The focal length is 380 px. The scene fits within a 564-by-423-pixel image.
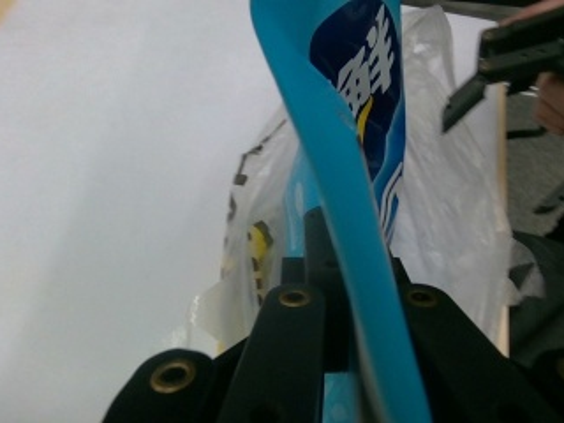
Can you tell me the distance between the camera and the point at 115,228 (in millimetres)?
305

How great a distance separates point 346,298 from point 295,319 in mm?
17

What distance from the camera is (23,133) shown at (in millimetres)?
339

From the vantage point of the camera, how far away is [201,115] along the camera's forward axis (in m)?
0.351

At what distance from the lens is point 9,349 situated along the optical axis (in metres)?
0.267

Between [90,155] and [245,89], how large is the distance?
0.492 ft

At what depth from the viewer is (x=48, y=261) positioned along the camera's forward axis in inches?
11.53

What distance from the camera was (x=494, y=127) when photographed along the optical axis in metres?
0.352

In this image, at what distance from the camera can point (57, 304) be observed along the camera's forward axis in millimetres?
281

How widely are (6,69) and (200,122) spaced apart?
19.4cm

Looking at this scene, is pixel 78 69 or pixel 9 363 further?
pixel 78 69

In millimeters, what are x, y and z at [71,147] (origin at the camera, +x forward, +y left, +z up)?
(334, 180, 55)

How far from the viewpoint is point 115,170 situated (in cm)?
32.6

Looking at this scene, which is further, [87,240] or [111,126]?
[111,126]

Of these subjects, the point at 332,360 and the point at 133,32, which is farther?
the point at 133,32

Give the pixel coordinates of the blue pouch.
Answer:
(348, 177)

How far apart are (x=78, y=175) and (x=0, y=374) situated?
153 millimetres

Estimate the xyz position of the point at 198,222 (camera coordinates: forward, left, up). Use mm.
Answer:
(308, 66, -9)
